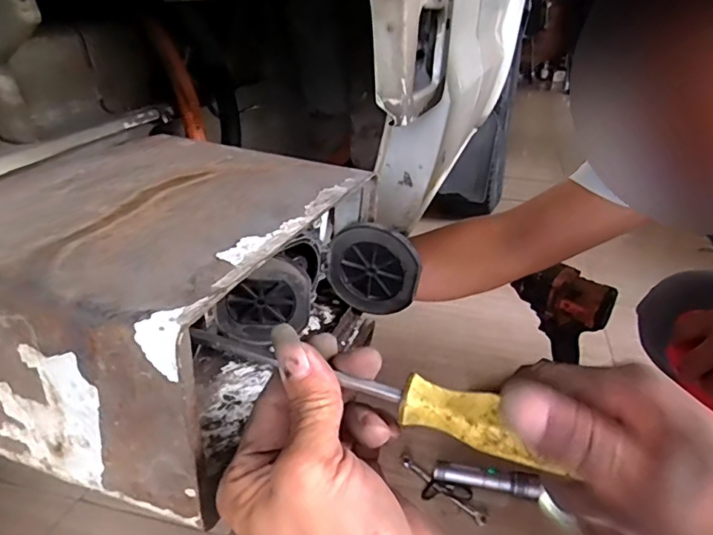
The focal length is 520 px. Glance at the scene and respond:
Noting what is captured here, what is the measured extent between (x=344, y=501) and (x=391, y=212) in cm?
46.8

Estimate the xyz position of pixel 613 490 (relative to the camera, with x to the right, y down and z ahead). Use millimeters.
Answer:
(95, 82, 190)

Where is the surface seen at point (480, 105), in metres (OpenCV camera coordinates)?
(0.256, -0.333, 1.073)

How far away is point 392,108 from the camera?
0.400m

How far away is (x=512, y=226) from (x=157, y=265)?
422 mm

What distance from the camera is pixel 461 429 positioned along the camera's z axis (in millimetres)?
226

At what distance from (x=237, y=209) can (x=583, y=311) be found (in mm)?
560

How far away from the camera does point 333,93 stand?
2.649 feet

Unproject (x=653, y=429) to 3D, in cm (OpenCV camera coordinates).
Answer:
(11.3, 6.1, 19.5)

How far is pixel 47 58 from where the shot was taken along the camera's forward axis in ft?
1.267

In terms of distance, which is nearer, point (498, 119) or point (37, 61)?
point (37, 61)

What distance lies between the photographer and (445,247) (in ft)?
2.109

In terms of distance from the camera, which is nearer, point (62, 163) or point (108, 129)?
point (62, 163)

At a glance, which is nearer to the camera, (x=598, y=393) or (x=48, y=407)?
(x=598, y=393)

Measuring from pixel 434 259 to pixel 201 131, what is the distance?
0.317 metres

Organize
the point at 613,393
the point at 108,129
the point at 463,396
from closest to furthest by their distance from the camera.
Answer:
the point at 613,393
the point at 463,396
the point at 108,129

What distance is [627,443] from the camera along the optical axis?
0.196m

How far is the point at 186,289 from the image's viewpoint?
0.229 metres

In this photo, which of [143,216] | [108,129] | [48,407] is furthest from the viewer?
[108,129]

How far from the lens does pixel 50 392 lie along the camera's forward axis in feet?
0.823

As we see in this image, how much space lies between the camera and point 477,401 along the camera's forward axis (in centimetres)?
23.0

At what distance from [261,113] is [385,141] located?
0.235 meters

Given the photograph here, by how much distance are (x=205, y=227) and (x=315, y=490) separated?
15.0 cm
